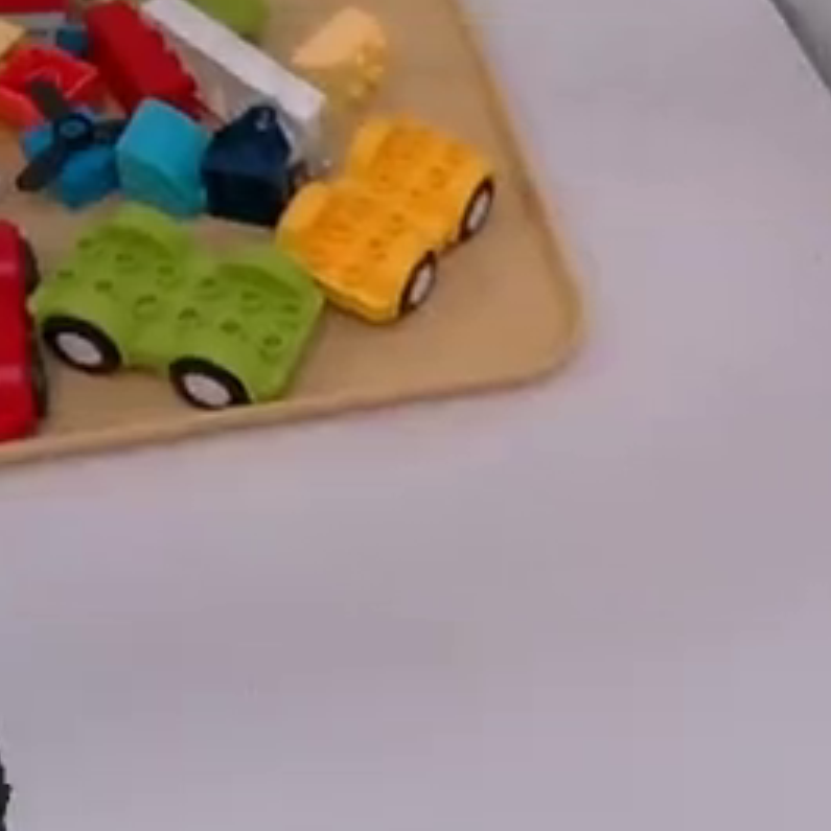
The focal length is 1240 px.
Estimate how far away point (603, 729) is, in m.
0.40
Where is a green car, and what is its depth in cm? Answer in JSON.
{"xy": [139, 296], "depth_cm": 44.4}
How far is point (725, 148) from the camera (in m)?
0.59
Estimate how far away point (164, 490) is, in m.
0.43
